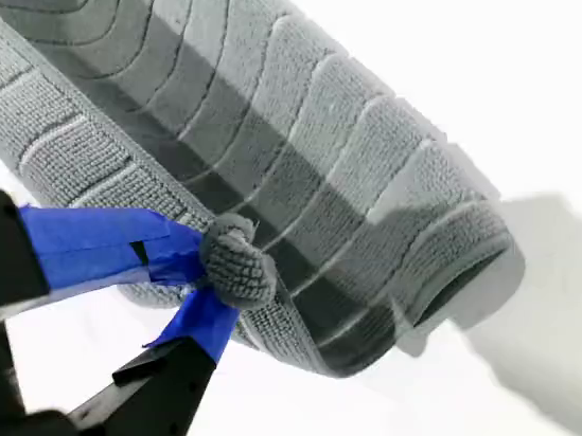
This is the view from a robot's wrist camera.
### What's the distance from my viewpoint to the point at (x=407, y=407) (centimetres)?
21.7 centimeters

### What's the distance from my viewpoint to the point at (x=539, y=130) (centimetres)?
15.5 centimeters

### What's the distance from my viewpoint to the point at (x=536, y=219) (centimetres)?
16.2 centimeters

### What's the distance from my viewpoint to the point at (x=539, y=278) (centimetres)?
16.7 centimeters

### What's the distance from my viewpoint to the point at (x=124, y=321) (centimetres)?
37.8 centimeters

### What's the distance from my viewpoint to the point at (x=496, y=381) (centimetres)?
18.7 centimeters

### If I'm looking through this camera, how far away is the point at (x=491, y=313) (centimetres)?
18.1 centimeters

